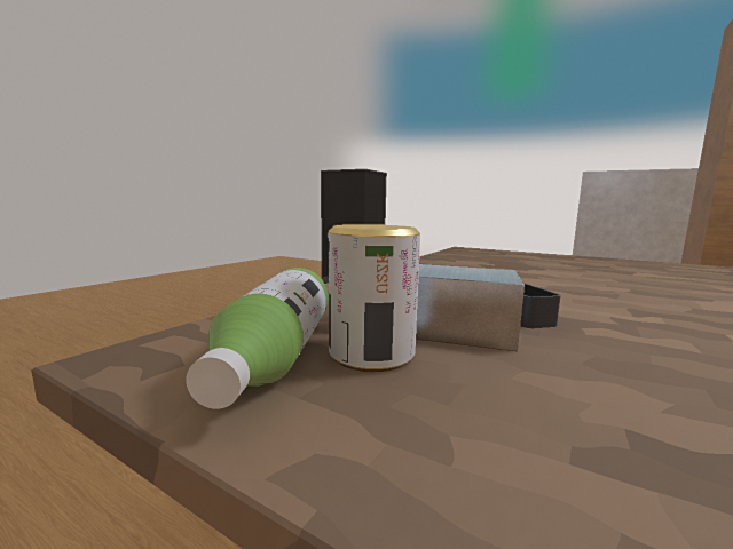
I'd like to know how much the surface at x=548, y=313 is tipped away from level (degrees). 90
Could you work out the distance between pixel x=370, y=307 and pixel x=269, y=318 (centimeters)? 7.3
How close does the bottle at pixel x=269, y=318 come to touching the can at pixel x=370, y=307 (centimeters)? 1.2
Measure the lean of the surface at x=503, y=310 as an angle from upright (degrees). 0
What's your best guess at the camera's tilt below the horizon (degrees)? 11
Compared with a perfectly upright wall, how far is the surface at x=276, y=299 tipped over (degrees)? 66
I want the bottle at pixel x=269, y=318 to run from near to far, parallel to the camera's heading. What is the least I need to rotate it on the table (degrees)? 3
